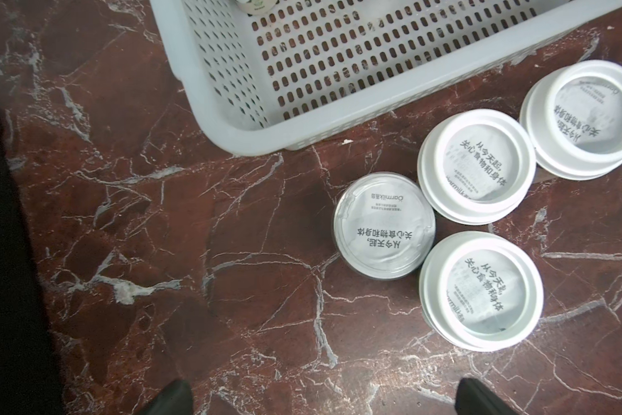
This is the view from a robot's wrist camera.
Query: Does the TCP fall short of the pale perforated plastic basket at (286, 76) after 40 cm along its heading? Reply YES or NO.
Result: NO
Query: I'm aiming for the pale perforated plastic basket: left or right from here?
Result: Left
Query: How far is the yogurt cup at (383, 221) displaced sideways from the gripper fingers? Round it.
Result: Right by 4 cm
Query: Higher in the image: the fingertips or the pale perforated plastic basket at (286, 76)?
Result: The pale perforated plastic basket at (286, 76)
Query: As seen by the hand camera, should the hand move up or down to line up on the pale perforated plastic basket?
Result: Up
